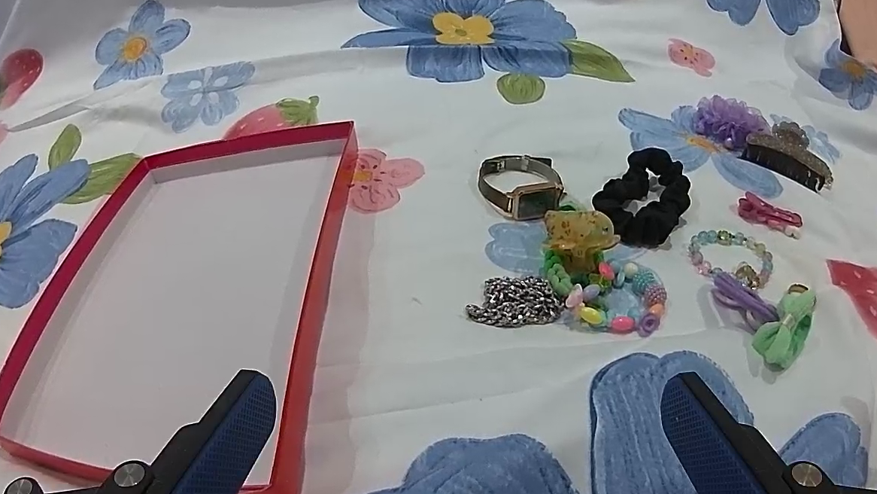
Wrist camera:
Operator: As the camera sees it, how much left or right, up or down, and forward or back does the black scrunchie at pixel (646,228) need to travel to get to the watch at pixel (529,201)? Give it in cm. Positive means left and up and forward.
Robot: 7.6, 1.8, 1.9
Operator: If the fingers spread to 9cm, is the watch narrow enough for them?
Robot: yes
